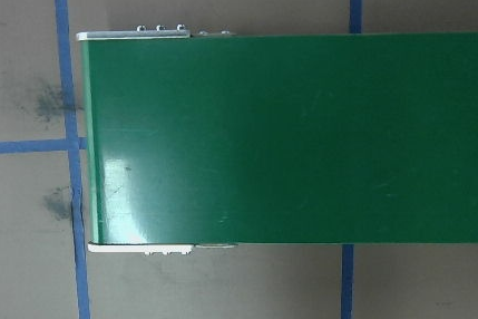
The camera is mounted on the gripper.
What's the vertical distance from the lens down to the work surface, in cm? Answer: The camera is at 45.0cm.
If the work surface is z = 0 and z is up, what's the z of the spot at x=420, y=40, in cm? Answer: It's 6.7cm up.
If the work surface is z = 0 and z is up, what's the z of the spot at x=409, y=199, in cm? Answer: It's 6.8cm up.
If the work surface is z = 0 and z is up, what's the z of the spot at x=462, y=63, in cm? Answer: It's 6.7cm up.
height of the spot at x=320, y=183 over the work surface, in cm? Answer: It's 6.8cm up.
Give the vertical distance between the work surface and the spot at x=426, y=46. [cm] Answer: Its height is 6.7cm.
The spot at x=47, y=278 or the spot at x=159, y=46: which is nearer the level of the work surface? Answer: It's the spot at x=47, y=278.
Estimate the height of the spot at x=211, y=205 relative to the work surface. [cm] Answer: It's 6.9cm up.
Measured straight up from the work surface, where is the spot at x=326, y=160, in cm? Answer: Its height is 6.7cm.
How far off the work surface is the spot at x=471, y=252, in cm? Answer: Its height is 0.0cm.
